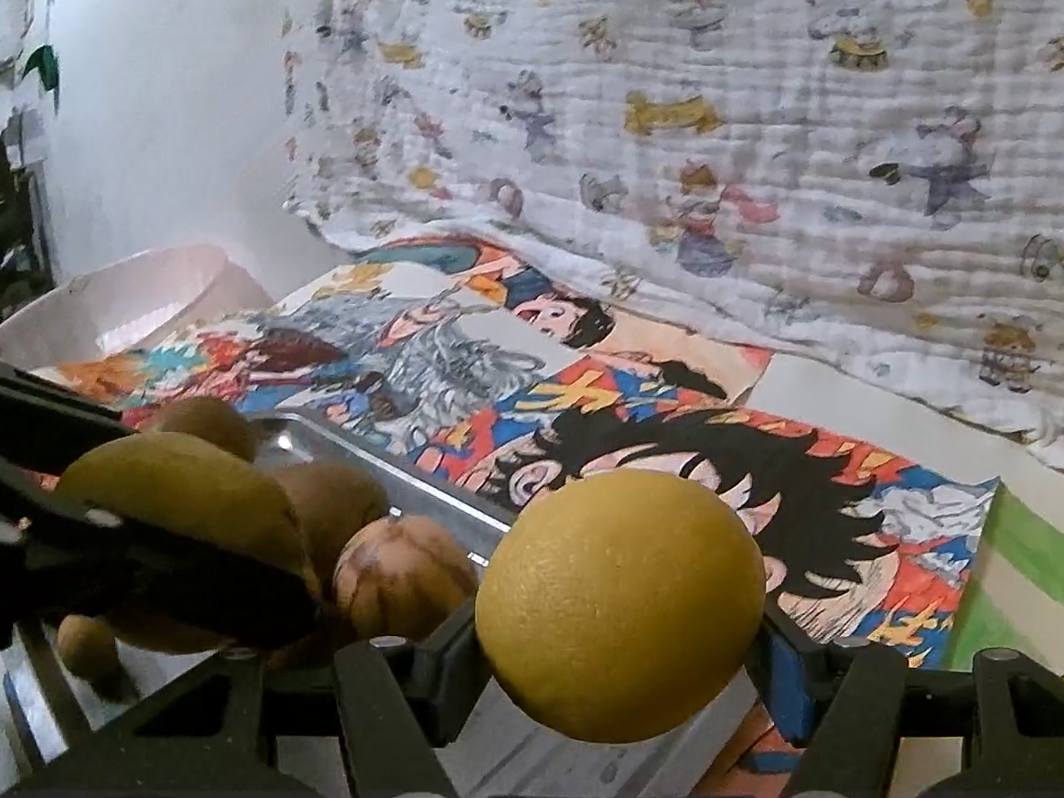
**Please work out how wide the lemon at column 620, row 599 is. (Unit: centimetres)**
Somewhere near 4.9 cm.

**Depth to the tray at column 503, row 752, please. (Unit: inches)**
7.7 in from the camera.

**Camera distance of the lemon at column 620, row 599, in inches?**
Around 4.4 in.

